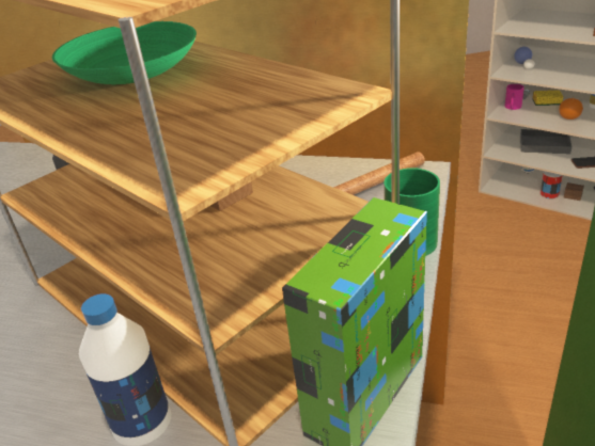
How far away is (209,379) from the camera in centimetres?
70.2

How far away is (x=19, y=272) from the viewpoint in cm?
92.2

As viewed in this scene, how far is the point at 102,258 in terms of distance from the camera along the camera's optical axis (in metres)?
0.67

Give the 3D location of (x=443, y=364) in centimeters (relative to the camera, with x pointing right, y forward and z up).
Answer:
(39.3, 162.6, -38.0)

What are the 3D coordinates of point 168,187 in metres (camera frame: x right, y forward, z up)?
(-0.092, 0.432, 0.026)

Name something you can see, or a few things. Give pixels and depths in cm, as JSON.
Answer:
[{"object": "bottle", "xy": [123, 373], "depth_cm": 58.6}, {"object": "box", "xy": [357, 323], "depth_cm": 52.3}, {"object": "bowl", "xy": [114, 54], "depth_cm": 75.8}]

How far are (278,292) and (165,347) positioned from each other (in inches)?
9.14

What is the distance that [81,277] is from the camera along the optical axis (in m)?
0.88

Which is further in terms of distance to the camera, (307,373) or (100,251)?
(100,251)

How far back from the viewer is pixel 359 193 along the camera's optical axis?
101.3cm

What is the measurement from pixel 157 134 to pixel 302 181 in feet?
1.20

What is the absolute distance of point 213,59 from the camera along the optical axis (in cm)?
73.5

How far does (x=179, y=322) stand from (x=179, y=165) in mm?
153

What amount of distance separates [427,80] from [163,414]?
829 mm

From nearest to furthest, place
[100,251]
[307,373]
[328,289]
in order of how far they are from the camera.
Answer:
[328,289] → [307,373] → [100,251]

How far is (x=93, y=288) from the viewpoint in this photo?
861mm

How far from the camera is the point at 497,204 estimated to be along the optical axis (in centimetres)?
251.1

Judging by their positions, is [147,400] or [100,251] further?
[100,251]
